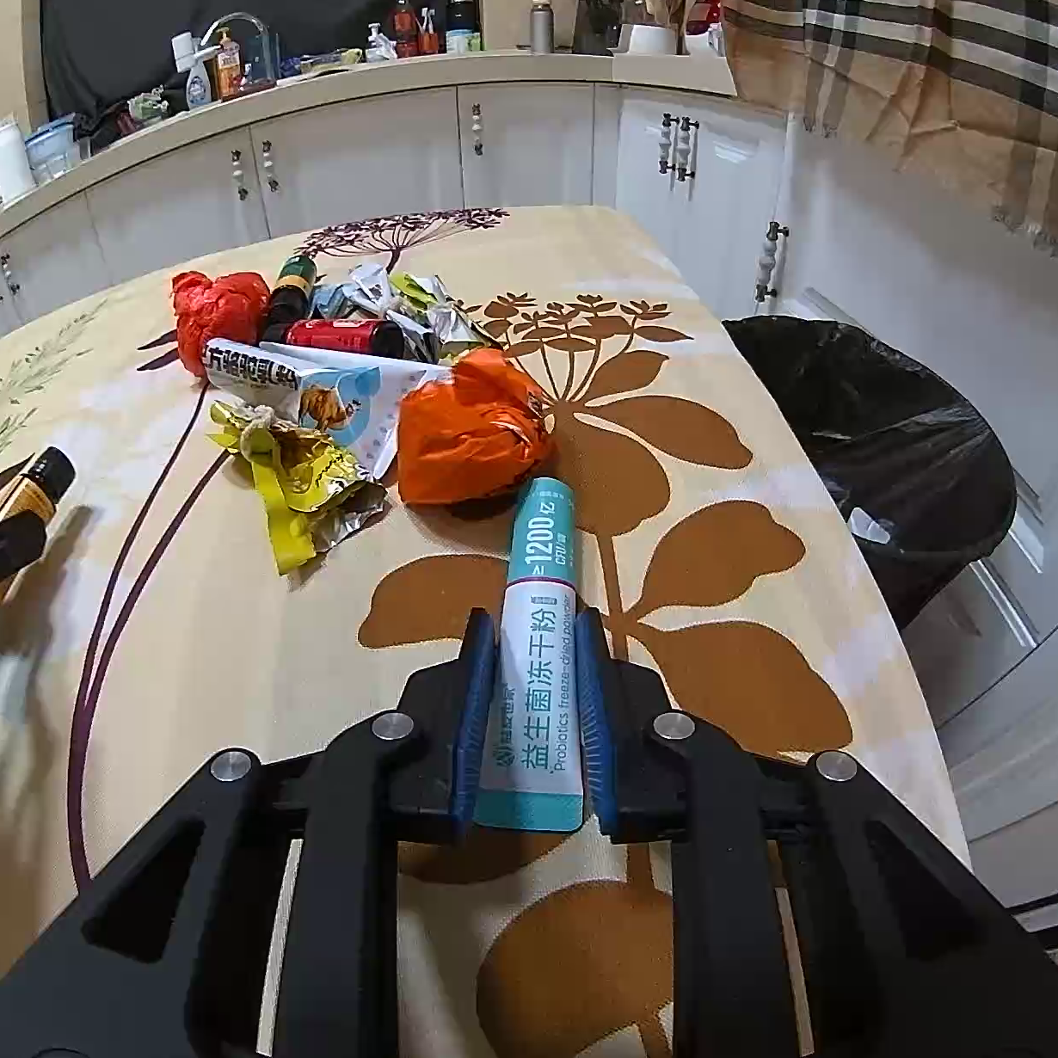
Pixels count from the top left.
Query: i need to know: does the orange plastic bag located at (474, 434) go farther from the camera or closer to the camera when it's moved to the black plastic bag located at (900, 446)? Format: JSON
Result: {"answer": "farther"}
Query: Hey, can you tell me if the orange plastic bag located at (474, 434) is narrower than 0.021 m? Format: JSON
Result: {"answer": false}
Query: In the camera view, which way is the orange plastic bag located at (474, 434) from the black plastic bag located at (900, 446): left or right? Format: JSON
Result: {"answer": "left"}
